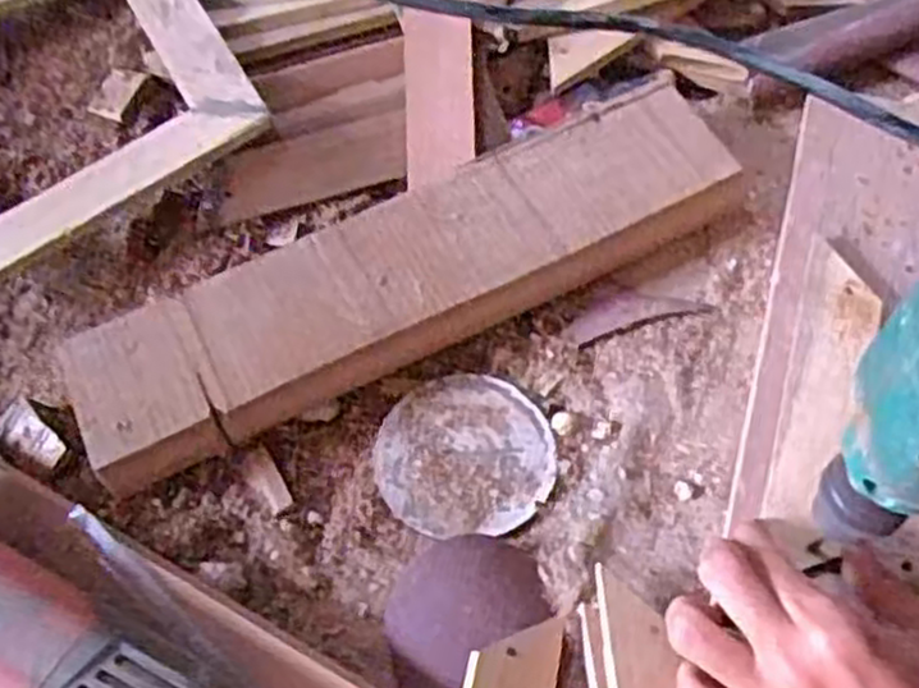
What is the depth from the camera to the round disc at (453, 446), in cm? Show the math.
Edges: (371, 455), (557, 455)
Physical size across the line of sight ~ 8.8 cm
Size in the image = 557 - 371 = 186 px
Focal length ~ 960 px
Depth = focal length * physical size / size in the image = 960 * 8.8 / 186 = 45.4 cm
